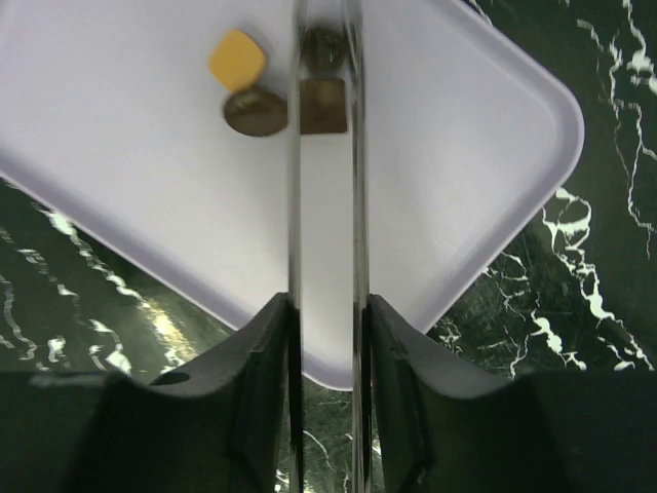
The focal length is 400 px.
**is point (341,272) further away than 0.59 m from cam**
no

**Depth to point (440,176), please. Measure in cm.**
22.6 cm or so.

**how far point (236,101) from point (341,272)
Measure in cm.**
It's about 11.5 cm.

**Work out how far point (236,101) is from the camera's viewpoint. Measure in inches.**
It's roughly 8.2 in from the lens.

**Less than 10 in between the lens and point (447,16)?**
yes

